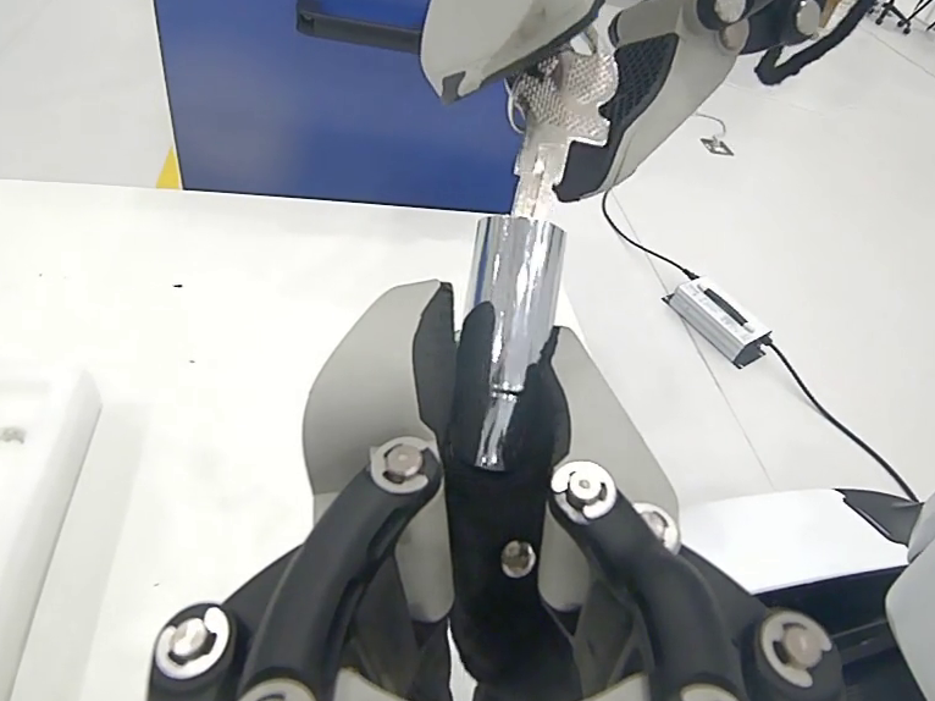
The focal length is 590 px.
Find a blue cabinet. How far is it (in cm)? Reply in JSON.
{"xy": [322, 37], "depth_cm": 55.4}
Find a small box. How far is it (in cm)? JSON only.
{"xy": [726, 320], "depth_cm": 155.6}
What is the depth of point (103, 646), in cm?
30.3
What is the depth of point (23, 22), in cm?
195.2
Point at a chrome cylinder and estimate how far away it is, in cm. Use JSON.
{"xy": [513, 325], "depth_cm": 11.2}
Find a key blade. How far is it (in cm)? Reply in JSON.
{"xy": [536, 181], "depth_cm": 11.8}
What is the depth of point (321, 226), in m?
0.591
